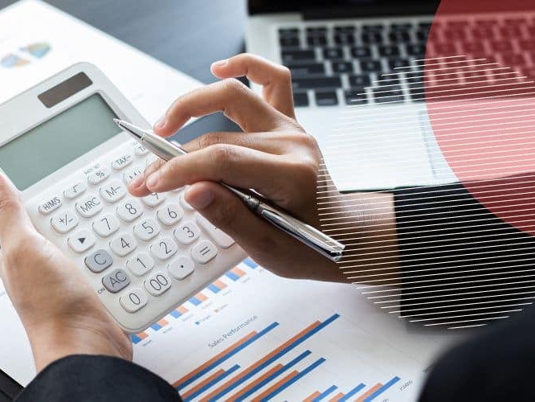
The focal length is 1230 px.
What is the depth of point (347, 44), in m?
0.84
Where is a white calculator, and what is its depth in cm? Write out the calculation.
Pixel: (96, 195)
Opposite edges: (12, 99), (188, 297)
Apparent span = sqrt((188 - 12)^2 + (297 - 99)^2) = 265 px
Physical span: about 14.4 cm
Depth = focal length * physical span / apparent span = 1230 * 14.4 / 265 = 66.8 cm
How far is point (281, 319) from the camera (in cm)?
65.8
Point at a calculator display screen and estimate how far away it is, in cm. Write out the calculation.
Pixel: (56, 142)
Opposite edges: (5, 171), (112, 112)
Apparent span = sqrt((112 - 5)^2 + (171 - 112)^2) = 122 px
Physical span: about 6.9 cm
Depth = focal length * physical span / apparent span = 1230 * 6.9 / 122 = 69.6 cm
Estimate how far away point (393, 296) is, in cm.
65.3
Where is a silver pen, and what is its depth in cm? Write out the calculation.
Pixel: (247, 198)
Opposite edges: (113, 119), (341, 254)
Apparent span = sqrt((341 - 113)^2 + (254 - 119)^2) = 265 px
Physical span: about 13.4 cm
Depth = focal length * physical span / apparent span = 1230 * 13.4 / 265 = 62.2 cm
